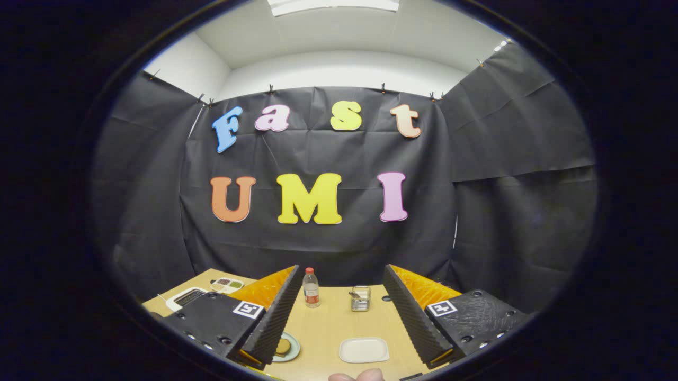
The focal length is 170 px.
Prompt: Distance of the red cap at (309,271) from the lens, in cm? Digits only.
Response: 57.1

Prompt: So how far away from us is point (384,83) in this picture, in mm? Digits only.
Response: 967

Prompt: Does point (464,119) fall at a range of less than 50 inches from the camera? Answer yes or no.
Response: yes

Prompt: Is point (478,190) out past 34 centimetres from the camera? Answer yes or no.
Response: yes

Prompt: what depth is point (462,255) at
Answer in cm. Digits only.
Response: 76.6

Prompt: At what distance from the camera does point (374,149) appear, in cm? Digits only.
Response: 96.6

